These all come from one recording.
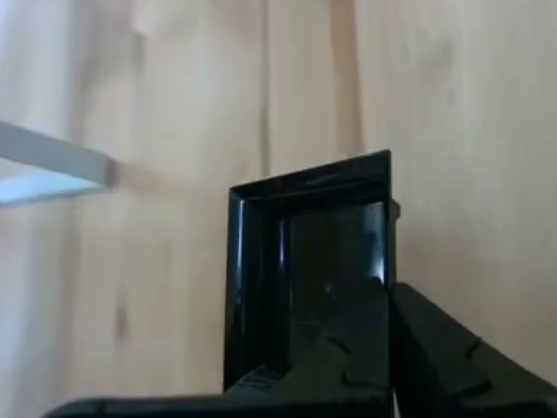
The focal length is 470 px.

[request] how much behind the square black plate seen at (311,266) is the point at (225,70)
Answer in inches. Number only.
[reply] 3.8
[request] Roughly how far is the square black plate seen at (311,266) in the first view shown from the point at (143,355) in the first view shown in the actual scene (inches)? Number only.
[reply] 4.7
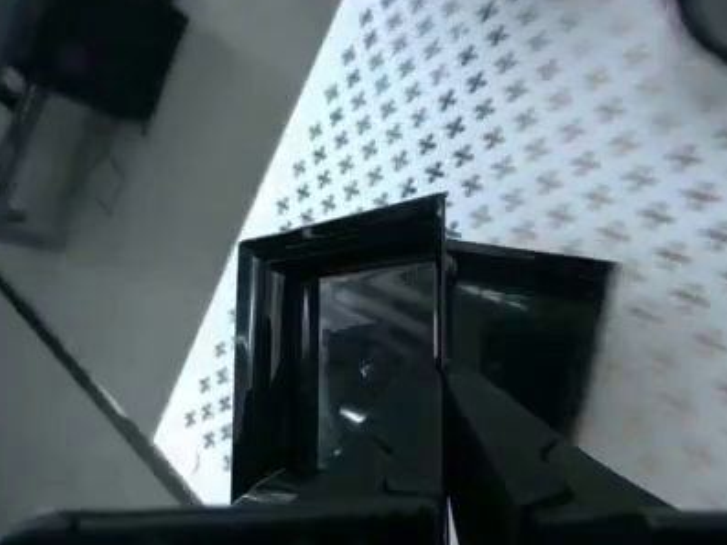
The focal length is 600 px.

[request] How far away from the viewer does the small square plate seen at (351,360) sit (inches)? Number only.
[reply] 5.0
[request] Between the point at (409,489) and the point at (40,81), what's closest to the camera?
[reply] point at (409,489)
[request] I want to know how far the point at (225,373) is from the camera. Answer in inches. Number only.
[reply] 9.3
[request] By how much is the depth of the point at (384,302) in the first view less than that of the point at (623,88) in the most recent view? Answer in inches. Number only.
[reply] 2.7
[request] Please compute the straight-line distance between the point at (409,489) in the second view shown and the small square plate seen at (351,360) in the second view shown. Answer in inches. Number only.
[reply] 2.6
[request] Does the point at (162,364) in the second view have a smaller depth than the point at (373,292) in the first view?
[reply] no
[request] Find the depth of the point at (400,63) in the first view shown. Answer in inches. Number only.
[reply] 6.8
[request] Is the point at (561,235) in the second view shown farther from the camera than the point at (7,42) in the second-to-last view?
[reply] no
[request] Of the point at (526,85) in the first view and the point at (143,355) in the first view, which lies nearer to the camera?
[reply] point at (526,85) in the first view
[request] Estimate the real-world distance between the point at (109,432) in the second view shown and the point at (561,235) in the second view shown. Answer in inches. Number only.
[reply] 84.0
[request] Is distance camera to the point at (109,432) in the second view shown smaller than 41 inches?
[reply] no
